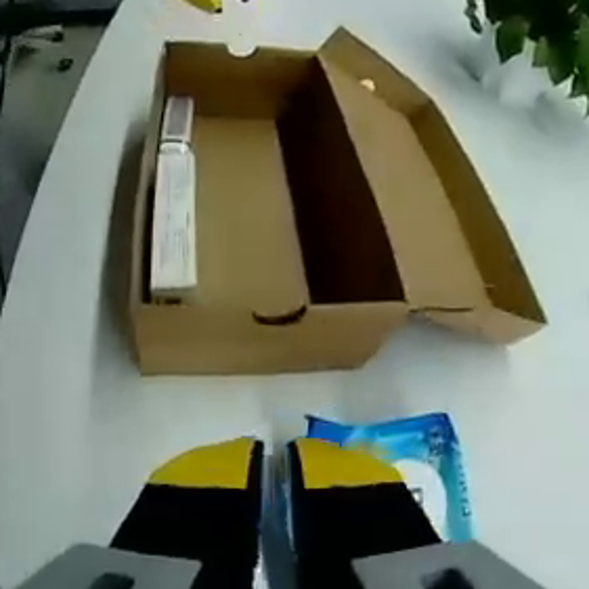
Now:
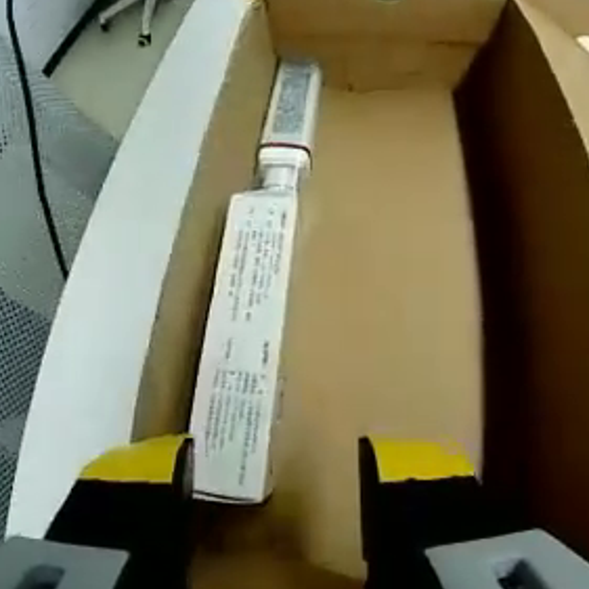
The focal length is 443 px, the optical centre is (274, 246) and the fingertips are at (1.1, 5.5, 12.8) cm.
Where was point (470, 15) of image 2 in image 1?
[290, 68]
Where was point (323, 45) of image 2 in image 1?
[195, 84]
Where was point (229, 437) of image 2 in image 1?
[172, 259]
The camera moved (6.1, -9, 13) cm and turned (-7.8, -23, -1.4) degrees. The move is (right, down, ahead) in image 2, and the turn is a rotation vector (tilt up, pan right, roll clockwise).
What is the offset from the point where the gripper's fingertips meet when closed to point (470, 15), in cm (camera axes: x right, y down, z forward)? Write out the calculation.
Same point in image 1: (290, 68)
Lens distortion: too large to triangulate
Depth ~ 22.0 cm
Right of the camera ~ 11.7 cm
Down from the camera ~ -13.8 cm
From the fingertips = (right, down, depth) - fingertips = (11.7, -13.8, 22.0) - (1.1, 5.5, 12.8) = (10.6, -19.3, 9.2) cm
Would closing now pinch that exact spot? no
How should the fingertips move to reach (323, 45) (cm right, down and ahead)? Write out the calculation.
Same point in image 1: (195, 84)
Lens distortion: too large to triangulate
Depth ~ 26.0 cm
Right of the camera ~ 3.1 cm
Down from the camera ~ -12.8 cm
From the fingertips = (right, down, depth) - fingertips = (3.1, -12.8, 26.0) - (1.1, 5.5, 12.8) = (2.0, -18.3, 13.2) cm
Would closing now pinch that exact spot? no
